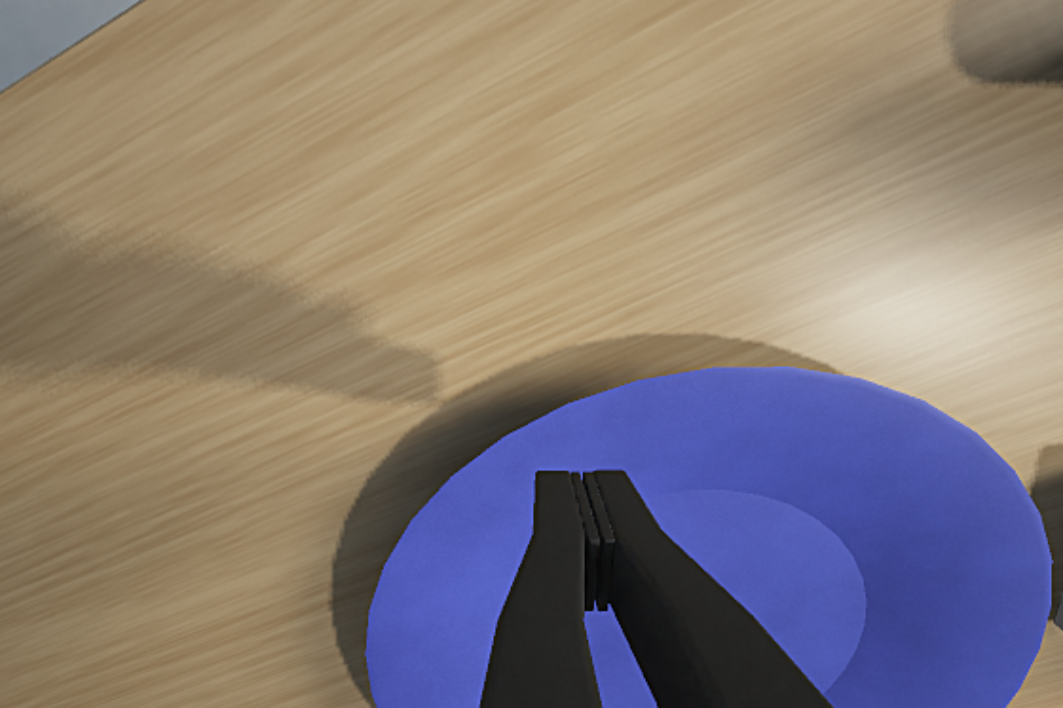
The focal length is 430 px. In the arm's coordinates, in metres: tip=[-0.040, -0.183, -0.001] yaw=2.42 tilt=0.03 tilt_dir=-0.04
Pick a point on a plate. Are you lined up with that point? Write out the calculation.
Plate: pixel (781, 519)
Going straight down, the gripper lands at: (563, 433)
Offset right in the picture ≈ 0.085 m
Offset up in the picture ≈ -0.042 m
Picture right, in the arm's axes = (cos(yaw), sin(yaw)) = (cos(2.42), sin(2.42)) = (-0.751, 0.661)
Picture up, in the arm's axes = (-sin(yaw), cos(yaw)) = (-0.661, -0.751)
Move = offset right · picture right + offset up · picture up = 0.085 · (-0.751, 0.661) + (-0.042) · (-0.661, -0.751) = (-0.036, 0.088) m
New position = tip + move = (-0.040, -0.183) + (-0.036, 0.088) = (-0.076, -0.095) m
Length of the move = √((-0.036)² + 0.088²) = 0.095 m
Lined up (within 0.02 m)? 0.095 ≥ 0.02, so no
